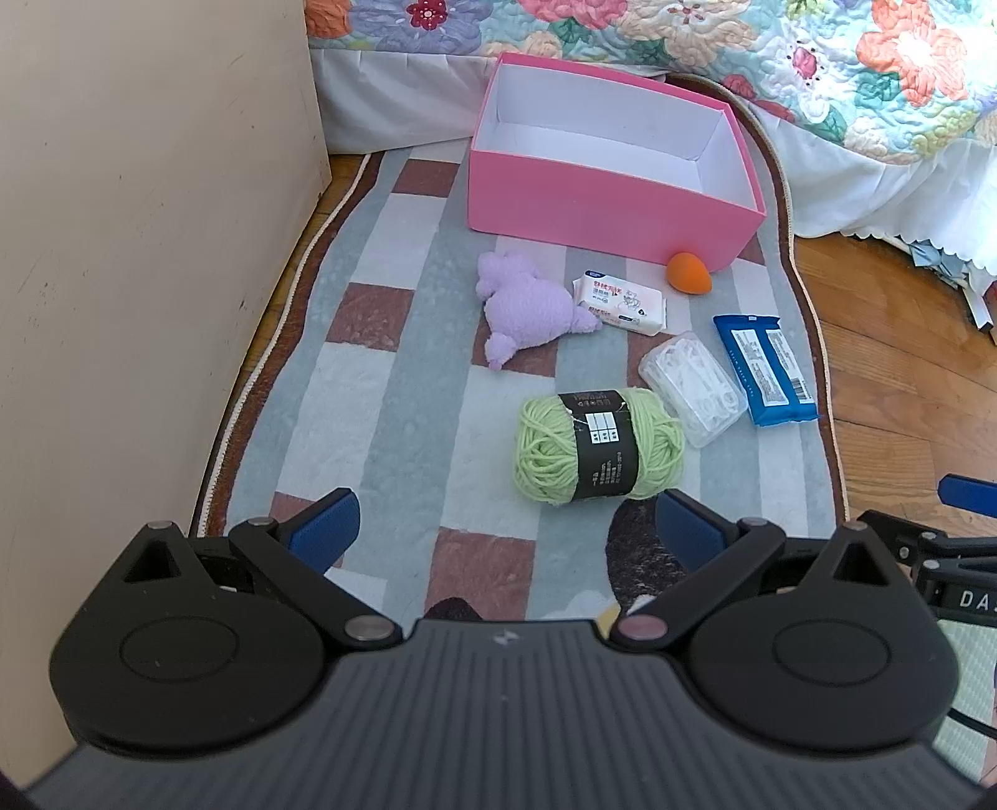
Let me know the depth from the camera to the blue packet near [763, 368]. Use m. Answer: 0.39 meters
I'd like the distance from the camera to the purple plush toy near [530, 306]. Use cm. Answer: 37 centimeters
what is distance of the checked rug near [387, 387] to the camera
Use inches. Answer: 15 inches
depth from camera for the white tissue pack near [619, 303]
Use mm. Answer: 407 millimeters
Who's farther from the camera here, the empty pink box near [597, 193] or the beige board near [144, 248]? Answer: the empty pink box
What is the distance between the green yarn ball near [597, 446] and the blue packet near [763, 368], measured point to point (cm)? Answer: 22 centimeters
